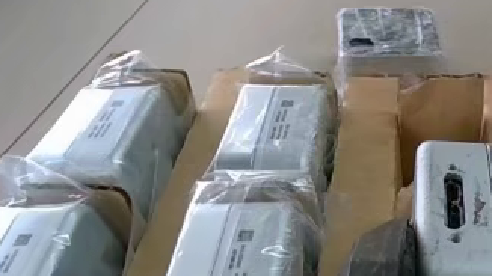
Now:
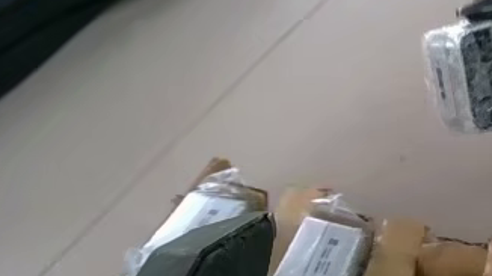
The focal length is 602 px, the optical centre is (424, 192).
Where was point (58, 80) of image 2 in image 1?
out of view
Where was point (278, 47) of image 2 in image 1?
out of view
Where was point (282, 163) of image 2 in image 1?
[217, 68]
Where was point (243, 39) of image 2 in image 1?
out of view
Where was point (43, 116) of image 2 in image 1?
out of view
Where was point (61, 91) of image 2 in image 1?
out of view
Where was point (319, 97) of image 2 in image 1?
out of view
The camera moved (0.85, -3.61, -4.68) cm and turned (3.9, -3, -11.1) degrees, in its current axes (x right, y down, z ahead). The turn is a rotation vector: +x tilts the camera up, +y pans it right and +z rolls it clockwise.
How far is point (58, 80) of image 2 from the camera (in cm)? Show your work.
In image 1: out of view, so can't triangulate
Depth by eye: about 34.1 cm
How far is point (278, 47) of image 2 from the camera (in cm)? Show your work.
In image 1: out of view, so can't triangulate
Depth by eye: about 40.7 cm
